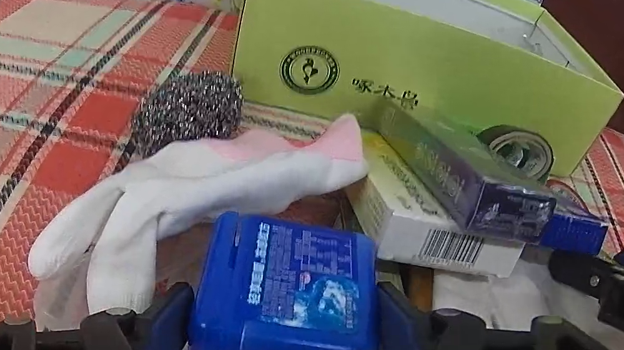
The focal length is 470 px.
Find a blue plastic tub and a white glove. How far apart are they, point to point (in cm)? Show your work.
Blue plastic tub: pixel (283, 306), depth: about 12.8 cm
White glove: pixel (165, 206), depth: about 16.7 cm
Offset across the image: about 5.1 cm
Depth offset = 16.7 - 12.8 = 3.9 cm
Straight-line distance = sqrt(offset across the image^2 + depth offset^2) = sqrt(5.1^2 + 3.9^2) = 6.4 cm
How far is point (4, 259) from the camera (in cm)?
17.5
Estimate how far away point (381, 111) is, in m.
0.300
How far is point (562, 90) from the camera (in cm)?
27.4
